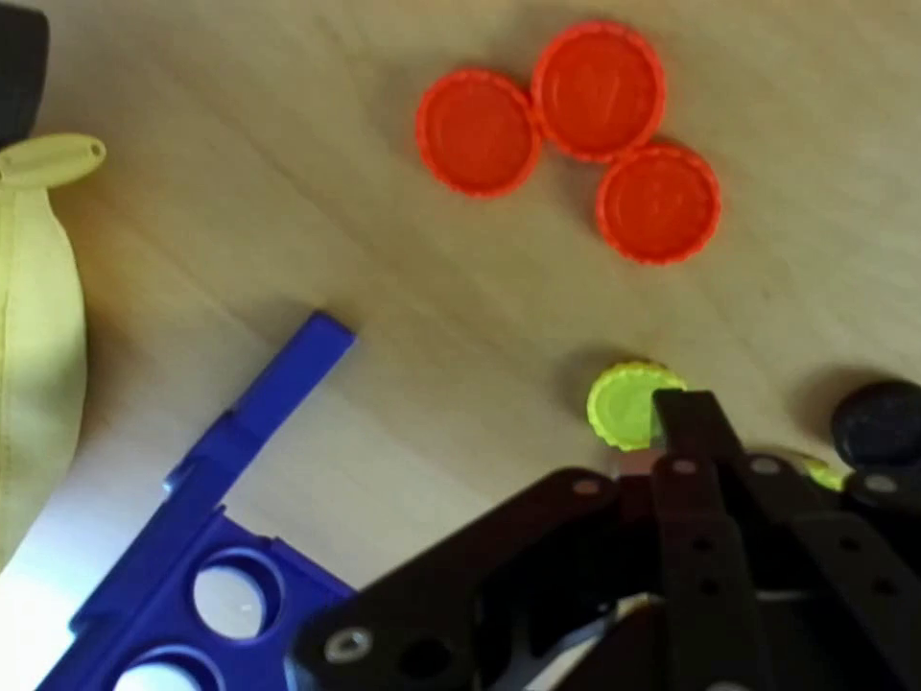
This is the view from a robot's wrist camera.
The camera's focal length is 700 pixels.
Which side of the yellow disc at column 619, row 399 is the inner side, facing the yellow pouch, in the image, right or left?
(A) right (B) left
(B) left

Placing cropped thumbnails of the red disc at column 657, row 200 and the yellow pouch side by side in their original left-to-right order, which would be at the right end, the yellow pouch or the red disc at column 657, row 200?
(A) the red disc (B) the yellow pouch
(A) the red disc

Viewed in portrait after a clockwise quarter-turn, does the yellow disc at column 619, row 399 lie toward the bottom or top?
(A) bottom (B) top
(A) bottom

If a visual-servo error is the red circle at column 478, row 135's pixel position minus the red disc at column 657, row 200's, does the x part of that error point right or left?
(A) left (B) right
(A) left

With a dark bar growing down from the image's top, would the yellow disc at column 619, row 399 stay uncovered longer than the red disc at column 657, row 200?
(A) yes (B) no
(A) yes

